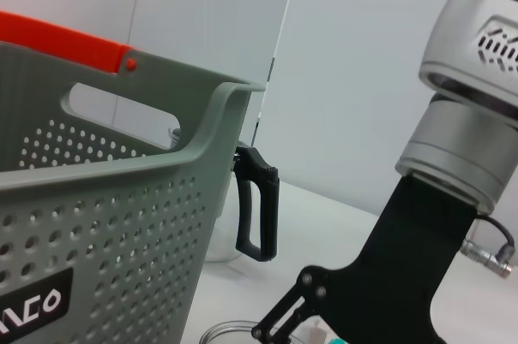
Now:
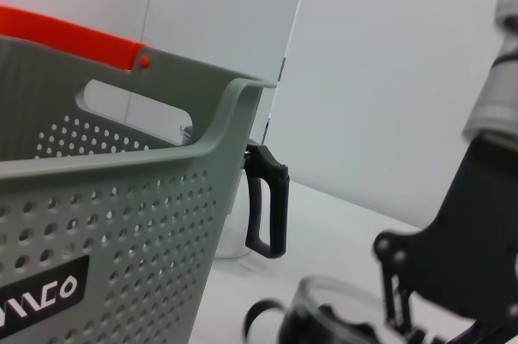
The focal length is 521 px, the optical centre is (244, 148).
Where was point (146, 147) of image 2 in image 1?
[133, 151]
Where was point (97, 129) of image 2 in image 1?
[83, 133]
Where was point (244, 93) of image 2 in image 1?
[232, 98]
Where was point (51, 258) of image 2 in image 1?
[32, 271]
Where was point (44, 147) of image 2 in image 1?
[29, 152]
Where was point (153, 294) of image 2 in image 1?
[141, 304]
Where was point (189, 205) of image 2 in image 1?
[177, 212]
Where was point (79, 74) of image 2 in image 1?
[63, 77]
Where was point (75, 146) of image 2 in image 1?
[61, 151]
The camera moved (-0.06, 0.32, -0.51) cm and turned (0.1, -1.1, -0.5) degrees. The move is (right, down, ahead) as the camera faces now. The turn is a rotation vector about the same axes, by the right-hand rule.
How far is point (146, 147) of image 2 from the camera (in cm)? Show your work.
Same point in image 1: (133, 151)
Lens distortion: small
Corrected for the turn = (133, 151) rotated by (-0.1, 1.1, 0.5) degrees = (143, 151)
Shift in y = 151 - 147 = 4 px, too small to triangulate
Depth: about 39.0 cm
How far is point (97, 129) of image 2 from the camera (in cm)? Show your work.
Same point in image 1: (83, 133)
Lens distortion: small
Corrected for the turn = (83, 133) rotated by (-0.1, 1.1, 0.5) degrees = (94, 133)
Shift in y = 133 - 129 = 4 px, too small to triangulate
Depth: about 40.8 cm
